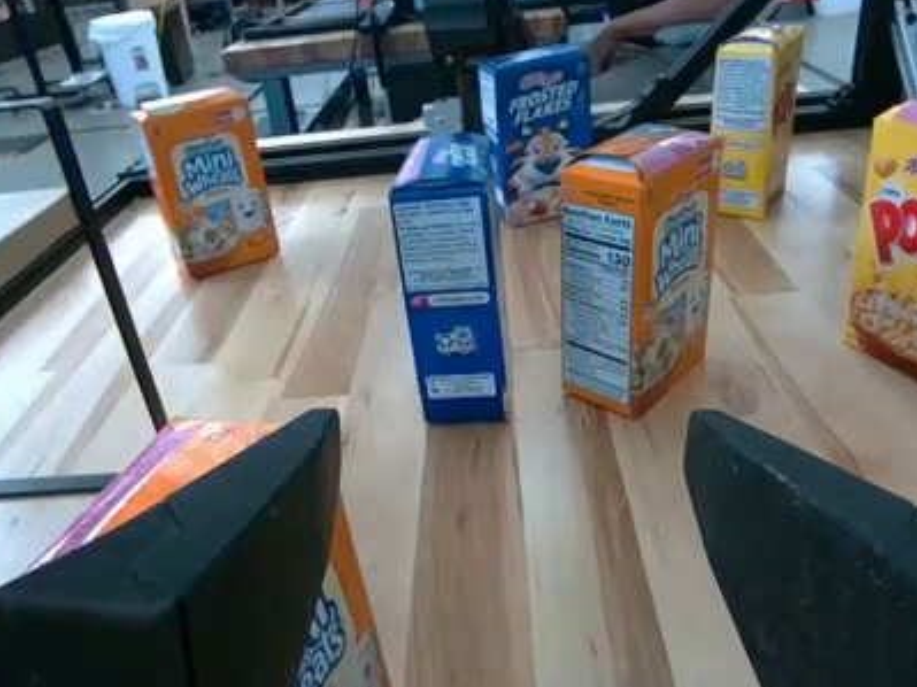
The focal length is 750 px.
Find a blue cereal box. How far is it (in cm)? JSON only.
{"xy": [442, 203], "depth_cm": 31.4}
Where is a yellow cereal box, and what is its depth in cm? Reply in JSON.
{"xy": [759, 58], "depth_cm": 49.4}
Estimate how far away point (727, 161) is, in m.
0.54
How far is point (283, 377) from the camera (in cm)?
42.9
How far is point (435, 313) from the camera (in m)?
0.34
